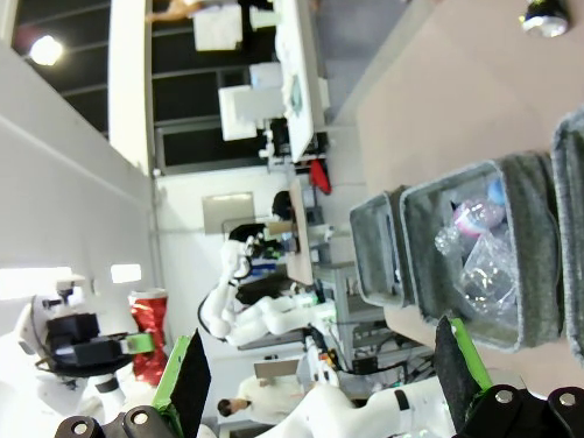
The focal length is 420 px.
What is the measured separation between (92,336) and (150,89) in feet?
18.852

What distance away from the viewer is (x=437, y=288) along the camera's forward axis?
67.3 centimetres

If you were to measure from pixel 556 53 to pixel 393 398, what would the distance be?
30.83 inches

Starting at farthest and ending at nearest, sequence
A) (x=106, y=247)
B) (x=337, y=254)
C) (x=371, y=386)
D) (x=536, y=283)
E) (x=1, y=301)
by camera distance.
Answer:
(x=106, y=247) > (x=337, y=254) > (x=371, y=386) > (x=1, y=301) > (x=536, y=283)

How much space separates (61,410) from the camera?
0.549 metres

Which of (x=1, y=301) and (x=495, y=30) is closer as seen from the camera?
(x=495, y=30)

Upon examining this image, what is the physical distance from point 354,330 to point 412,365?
21.56 inches

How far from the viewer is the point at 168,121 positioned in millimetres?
5770

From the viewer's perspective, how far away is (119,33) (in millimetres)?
5367

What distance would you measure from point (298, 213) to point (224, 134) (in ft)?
10.142

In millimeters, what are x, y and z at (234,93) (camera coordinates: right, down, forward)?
(-686, -1493, 4940)

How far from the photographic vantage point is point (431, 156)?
735mm

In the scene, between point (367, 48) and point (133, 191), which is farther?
point (133, 191)

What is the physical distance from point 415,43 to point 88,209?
3.557 m

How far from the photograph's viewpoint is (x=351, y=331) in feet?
7.492

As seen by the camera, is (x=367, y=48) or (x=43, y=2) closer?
(x=367, y=48)

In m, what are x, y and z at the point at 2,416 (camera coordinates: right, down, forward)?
(-1.568, 1.049, 1.750)

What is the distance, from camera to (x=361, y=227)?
1.013 m

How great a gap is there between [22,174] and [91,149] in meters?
1.397

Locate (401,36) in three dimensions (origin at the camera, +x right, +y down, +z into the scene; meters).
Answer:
(0.711, -1.202, 2.581)

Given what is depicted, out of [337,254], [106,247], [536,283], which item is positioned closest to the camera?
[536,283]

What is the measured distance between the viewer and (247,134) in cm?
536.4

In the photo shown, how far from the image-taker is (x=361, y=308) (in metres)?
2.331
